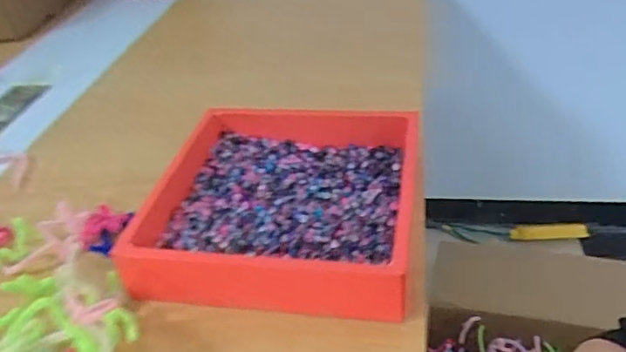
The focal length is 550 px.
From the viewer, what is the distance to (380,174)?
0.56 m

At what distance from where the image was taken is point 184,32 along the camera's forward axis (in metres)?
0.90

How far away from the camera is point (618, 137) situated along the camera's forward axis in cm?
147.4

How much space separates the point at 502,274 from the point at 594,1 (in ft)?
1.92

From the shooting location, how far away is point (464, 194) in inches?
63.19

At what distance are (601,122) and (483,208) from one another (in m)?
0.40

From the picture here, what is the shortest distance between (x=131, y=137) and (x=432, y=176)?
92.5cm

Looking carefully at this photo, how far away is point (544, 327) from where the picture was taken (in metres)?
1.13

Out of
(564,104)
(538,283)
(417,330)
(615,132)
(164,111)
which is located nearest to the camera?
(417,330)

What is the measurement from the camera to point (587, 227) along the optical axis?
5.332ft

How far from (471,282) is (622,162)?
68.4 cm

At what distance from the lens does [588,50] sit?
1.15m

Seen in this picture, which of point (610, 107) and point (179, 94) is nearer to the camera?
point (179, 94)

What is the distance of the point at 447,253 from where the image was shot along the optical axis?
4.170 feet

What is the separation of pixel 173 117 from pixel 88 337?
424 mm

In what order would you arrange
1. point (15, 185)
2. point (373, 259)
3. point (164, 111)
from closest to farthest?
point (373, 259) → point (15, 185) → point (164, 111)

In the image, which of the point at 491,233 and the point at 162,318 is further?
the point at 491,233

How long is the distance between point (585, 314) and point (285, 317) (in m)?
0.92

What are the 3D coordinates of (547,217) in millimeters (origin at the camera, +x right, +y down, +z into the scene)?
(701, 124, 1634)

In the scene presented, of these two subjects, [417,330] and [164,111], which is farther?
[164,111]

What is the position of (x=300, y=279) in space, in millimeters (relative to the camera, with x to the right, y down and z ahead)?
(-9, 78, 410)

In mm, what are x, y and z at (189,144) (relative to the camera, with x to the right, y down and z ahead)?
(-137, -35, 604)

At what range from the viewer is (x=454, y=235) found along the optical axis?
1.67 meters
